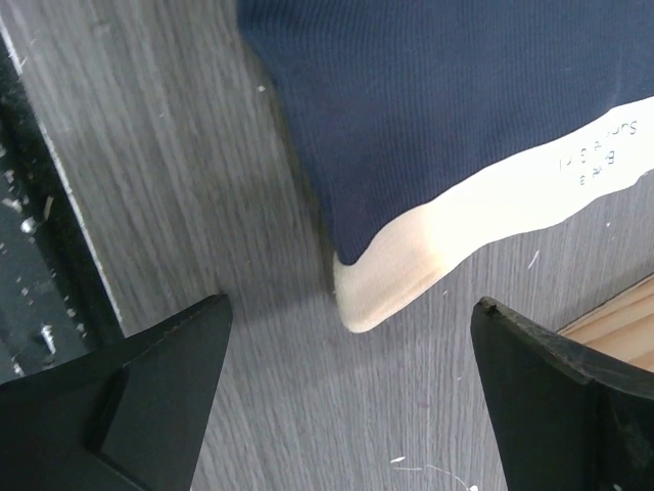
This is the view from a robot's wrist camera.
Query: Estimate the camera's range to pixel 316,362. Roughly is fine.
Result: about 0.18 metres
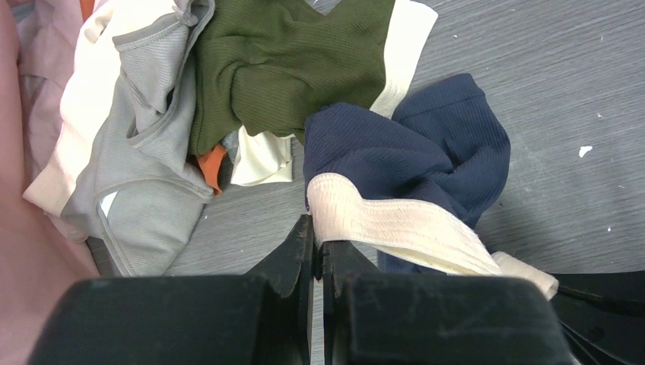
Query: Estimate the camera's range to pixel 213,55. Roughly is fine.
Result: about 0.20 metres
